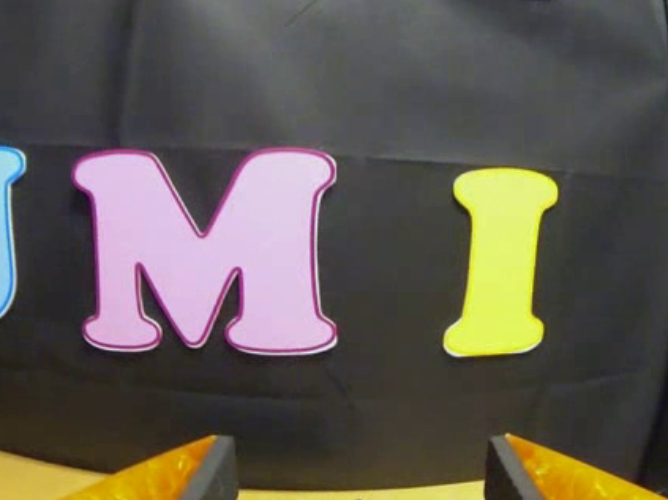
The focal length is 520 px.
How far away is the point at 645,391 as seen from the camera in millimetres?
745

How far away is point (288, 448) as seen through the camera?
2.341 feet

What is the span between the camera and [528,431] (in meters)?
0.729

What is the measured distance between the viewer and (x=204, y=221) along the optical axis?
64.9cm

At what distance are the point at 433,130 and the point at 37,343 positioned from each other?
676 mm

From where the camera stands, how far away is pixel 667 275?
2.417ft

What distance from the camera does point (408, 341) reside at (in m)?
0.691

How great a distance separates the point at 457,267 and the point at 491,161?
179mm

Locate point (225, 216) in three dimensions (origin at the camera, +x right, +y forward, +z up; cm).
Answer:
(-14.3, 64.8, 4.8)

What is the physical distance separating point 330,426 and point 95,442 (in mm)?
378

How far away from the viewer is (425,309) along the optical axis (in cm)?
68.9

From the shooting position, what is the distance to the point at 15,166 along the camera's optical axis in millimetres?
605

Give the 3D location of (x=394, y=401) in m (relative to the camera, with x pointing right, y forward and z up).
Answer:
(0.086, 0.704, -0.253)

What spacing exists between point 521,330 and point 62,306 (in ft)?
2.193

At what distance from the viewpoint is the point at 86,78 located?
611 mm

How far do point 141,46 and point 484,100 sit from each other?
50.1 centimetres

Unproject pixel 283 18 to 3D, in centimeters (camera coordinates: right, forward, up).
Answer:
(-7.4, 64.3, 37.1)

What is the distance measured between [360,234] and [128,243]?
0.314 meters
